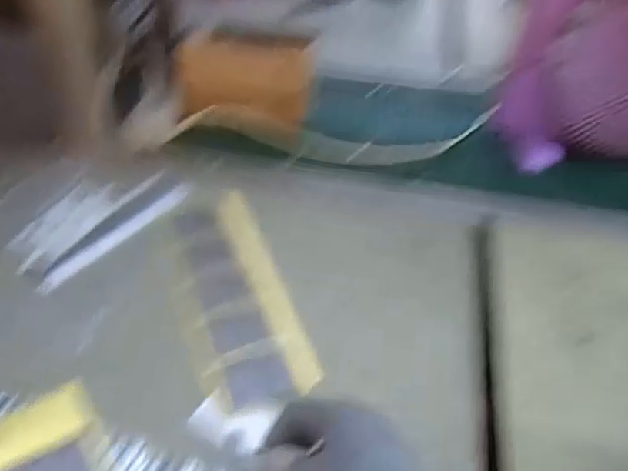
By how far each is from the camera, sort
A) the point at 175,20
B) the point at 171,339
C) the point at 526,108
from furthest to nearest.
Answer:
the point at 175,20 > the point at 526,108 > the point at 171,339

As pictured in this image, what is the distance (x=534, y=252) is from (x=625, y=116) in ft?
0.726

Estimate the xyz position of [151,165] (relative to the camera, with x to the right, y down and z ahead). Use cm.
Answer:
(-21.0, -9.1, 76.8)

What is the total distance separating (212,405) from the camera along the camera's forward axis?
1.698 feet

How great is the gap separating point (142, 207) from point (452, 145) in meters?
0.423

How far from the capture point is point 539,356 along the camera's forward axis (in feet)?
1.918

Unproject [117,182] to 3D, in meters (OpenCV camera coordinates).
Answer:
(-0.245, -0.066, 0.737)

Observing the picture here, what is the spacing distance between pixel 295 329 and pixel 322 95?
45.5 centimetres

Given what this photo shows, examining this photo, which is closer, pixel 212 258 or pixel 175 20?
pixel 212 258

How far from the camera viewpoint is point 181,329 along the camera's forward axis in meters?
0.562

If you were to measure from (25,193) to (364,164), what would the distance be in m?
0.431

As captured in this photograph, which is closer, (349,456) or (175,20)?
(349,456)

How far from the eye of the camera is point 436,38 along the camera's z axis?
3.767 ft

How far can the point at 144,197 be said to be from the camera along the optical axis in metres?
0.722

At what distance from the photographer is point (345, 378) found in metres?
0.539

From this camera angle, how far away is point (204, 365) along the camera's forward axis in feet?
1.774

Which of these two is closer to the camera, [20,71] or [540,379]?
[540,379]

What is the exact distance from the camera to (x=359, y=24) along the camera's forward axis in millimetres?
1185

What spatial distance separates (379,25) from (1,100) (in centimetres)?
73.2

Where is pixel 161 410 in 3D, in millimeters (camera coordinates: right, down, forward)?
(-131, 150, 510)

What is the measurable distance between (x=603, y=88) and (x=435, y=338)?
15.95 inches

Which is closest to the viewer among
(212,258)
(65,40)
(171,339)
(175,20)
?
(171,339)

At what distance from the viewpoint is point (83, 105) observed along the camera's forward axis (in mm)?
764
